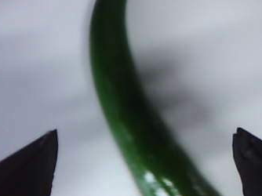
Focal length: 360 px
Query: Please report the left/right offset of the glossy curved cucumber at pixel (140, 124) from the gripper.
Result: Left: 0.1 inches.
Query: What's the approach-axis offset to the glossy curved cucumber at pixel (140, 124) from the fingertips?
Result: 1.2 inches.
